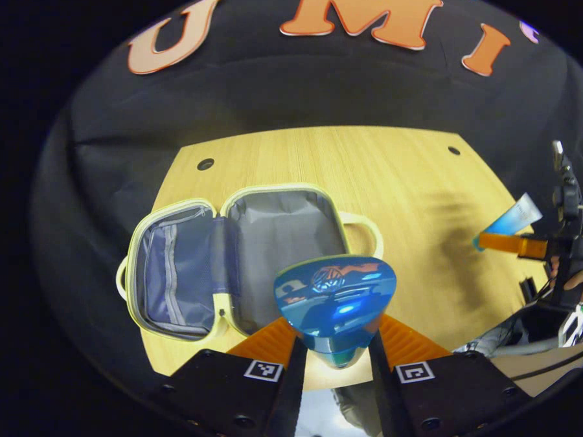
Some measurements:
If I'm looking through this camera, how far away is the suitcase at (x=230, y=257)? Reply in plain English. The suitcase at (x=230, y=257) has a depth from the camera of 362 mm.
If I'm looking through this camera, how far away is the blue-capped bottle at (x=335, y=302)? Reply in plain English. The blue-capped bottle at (x=335, y=302) has a depth from the camera of 80 mm.
If I'm looking through this camera, how far away is point (x=437, y=107)? Reply in plain English. Point (x=437, y=107) has a depth from the camera of 489 mm.
If I'm looking through this camera, how far away is point (x=200, y=292)? Reply in plain English. Point (x=200, y=292) has a depth from the camera of 339 mm.
If I'm looking through this camera, how far away is point (x=470, y=234)? Reply in plain English. Point (x=470, y=234) has a depth from the camera of 351 mm.
